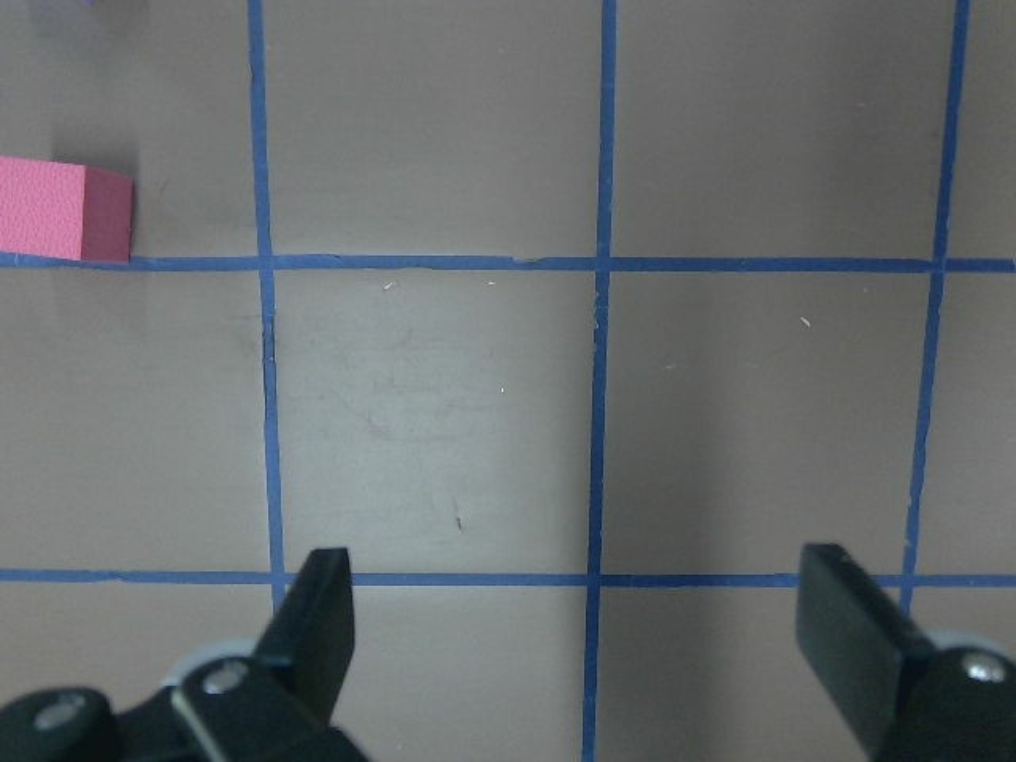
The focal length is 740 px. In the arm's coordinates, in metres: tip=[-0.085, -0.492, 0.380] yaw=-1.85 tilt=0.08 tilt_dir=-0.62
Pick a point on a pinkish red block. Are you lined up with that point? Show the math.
Pinkish red block: pixel (61, 210)
Spot straight below the gripper: (536, 361)
Error right in the image ≈ -0.297 m
Error up in the image ≈ 0.107 m
Image right, in the arm's axes = (cos(yaw), sin(yaw)) = (cos(-1.85), sin(-1.85)) = (-0.276, -0.961)
Image up, in the arm's axes = (-sin(yaw), cos(yaw)) = (0.961, -0.276)
Move = error right × image right + error up × image up = -0.297 × (-0.276, -0.961) + 0.107 × (0.961, -0.276) = (0.185, 0.256) m
New position = tip + move = (-0.085, -0.492) + (0.185, 0.256) = (0.100, -0.236) m
Distance to move = √(0.185² + 0.256²) = 0.316 m
Lined up (within 0.02 m)? 0.316 ≥ 0.02, so no
